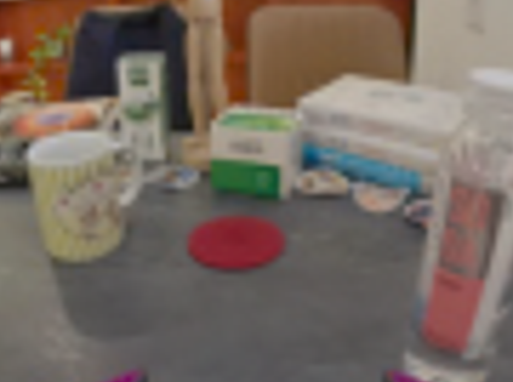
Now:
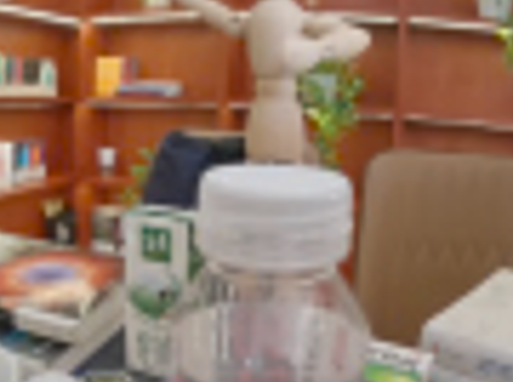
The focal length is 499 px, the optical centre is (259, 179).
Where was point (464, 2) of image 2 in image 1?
out of view
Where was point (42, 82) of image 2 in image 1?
out of view
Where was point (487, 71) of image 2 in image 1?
out of view
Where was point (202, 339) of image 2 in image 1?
moved
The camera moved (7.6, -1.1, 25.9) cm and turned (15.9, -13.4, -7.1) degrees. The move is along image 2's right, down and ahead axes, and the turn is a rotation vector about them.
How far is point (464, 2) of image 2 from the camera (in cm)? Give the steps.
In image 1: out of view, so can't triangulate
Depth ≈ 201.2 cm
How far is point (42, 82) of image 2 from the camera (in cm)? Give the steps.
In image 1: out of view, so can't triangulate
Depth ≈ 225.4 cm
